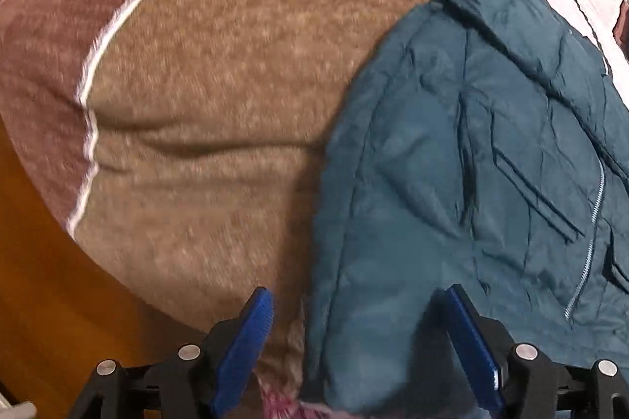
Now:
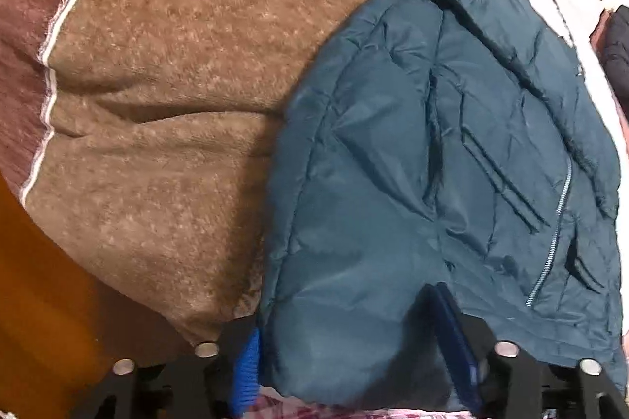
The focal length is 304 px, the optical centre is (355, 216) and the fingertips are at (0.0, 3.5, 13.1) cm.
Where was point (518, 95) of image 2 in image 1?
[546, 107]
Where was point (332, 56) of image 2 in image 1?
[364, 90]
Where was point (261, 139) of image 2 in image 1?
[305, 174]
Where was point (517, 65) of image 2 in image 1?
[543, 76]
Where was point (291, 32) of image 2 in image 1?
[322, 66]
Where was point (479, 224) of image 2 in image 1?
[514, 242]
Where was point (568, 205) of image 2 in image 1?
[602, 211]
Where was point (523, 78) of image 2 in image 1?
[550, 88]
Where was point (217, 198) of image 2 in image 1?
[267, 232]
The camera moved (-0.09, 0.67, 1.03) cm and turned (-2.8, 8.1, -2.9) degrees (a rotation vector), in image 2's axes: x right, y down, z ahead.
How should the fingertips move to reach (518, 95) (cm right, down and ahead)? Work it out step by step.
In image 1: (546, 107)
Lens distortion: too large to triangulate
Depth by eye: about 22.2 cm
Right of the camera: about 14.2 cm
Down from the camera: about -10.6 cm
Offset = (right, down, depth) - fingertips = (14.2, -10.6, 22.2) - (0.0, 3.5, 13.1) = (14.2, -14.1, 9.1) cm
Between the fingers? no
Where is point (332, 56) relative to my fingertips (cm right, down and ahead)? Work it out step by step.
In image 1: (364, 90)
Lens distortion: too large to triangulate
Depth by eye: about 14.8 cm
Right of the camera: about -1.3 cm
Down from the camera: about -8.6 cm
Offset = (right, down, depth) - fingertips = (-1.3, -8.6, 14.8) - (0.0, 3.5, 13.1) = (-1.3, -12.1, 1.7) cm
Between the fingers? no
